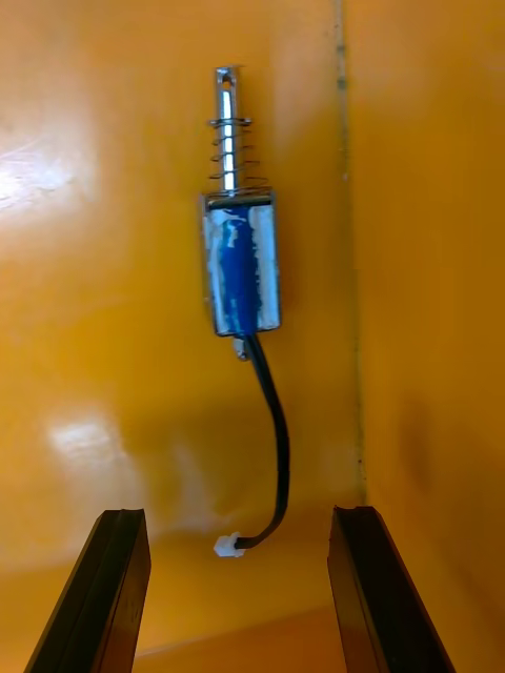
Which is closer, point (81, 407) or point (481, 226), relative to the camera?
point (481, 226)

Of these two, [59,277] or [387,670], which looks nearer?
[387,670]

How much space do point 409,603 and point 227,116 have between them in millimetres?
97

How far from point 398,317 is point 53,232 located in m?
0.079

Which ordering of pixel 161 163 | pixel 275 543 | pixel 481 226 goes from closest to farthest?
pixel 481 226
pixel 161 163
pixel 275 543

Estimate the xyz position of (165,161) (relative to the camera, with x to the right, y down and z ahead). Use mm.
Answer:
(-17, -36, 90)

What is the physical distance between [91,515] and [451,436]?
10.2 centimetres

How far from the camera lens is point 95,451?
0.376ft

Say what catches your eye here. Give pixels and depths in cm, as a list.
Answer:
- bin wall [422, 317]: 8.2 cm

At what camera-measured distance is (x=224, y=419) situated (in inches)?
4.60

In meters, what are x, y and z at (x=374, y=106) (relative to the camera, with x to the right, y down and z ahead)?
(0.027, -0.045, 0.083)

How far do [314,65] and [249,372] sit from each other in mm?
74

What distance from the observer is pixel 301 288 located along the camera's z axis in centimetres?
10.6

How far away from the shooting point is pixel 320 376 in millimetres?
117

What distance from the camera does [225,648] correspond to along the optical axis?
15.0 centimetres

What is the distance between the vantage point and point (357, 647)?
0.078 metres

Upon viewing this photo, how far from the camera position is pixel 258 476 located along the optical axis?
126mm

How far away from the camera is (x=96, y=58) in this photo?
3.20 inches
